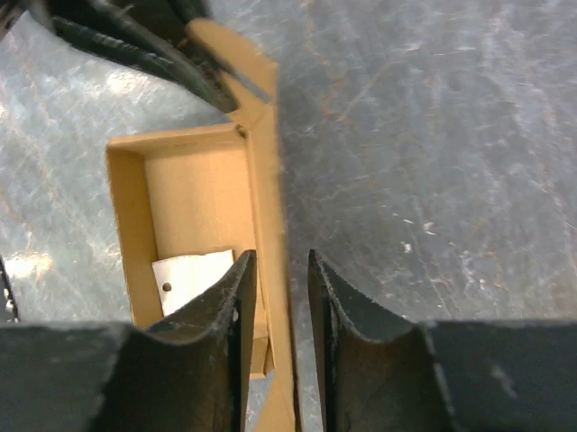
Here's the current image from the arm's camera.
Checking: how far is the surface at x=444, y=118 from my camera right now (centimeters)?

I'd estimate 28.1 centimeters.

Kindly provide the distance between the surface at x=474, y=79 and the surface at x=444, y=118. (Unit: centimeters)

~3.7 centimeters

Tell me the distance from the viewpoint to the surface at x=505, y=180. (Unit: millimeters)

It's roughly 291 millimeters from the lens.

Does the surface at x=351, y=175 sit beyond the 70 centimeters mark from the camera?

No

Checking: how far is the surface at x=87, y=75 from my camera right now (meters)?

The camera is 0.275 meters from the surface at x=87, y=75.

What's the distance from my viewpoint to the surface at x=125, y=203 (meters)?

About 0.265 meters from the camera.

